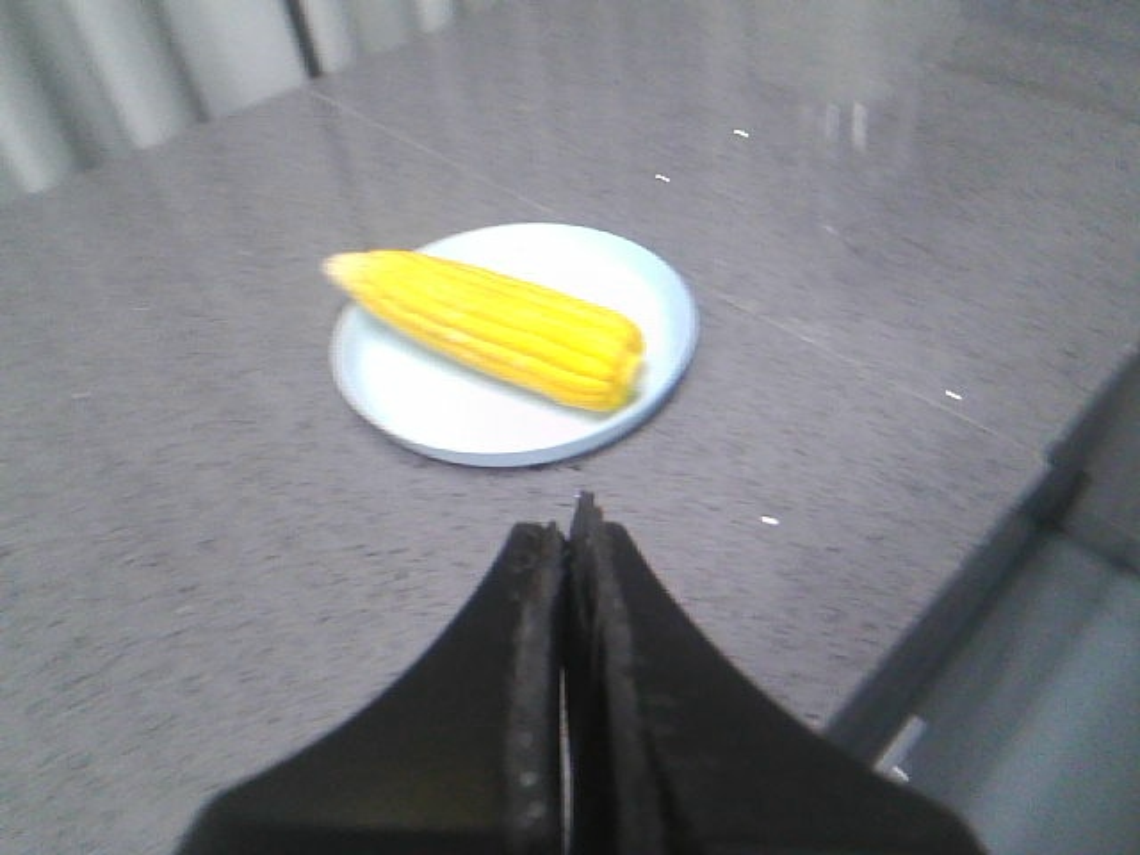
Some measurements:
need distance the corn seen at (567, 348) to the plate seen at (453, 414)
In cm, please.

roughly 7 centimeters

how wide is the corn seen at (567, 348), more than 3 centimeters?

yes

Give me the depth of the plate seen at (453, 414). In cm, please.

roughly 42 centimeters

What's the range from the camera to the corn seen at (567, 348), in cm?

roughly 39 centimeters

